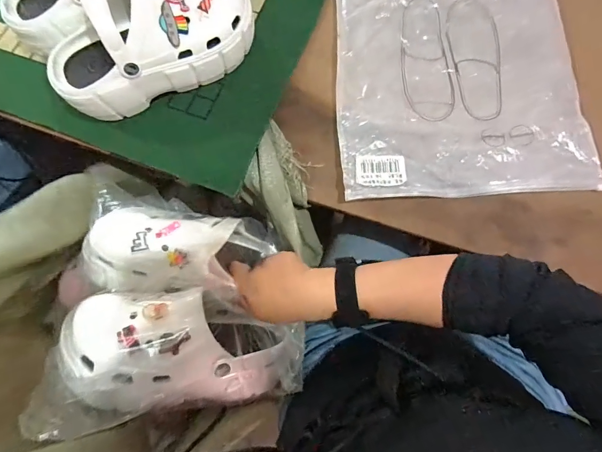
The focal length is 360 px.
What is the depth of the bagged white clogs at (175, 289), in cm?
41.0
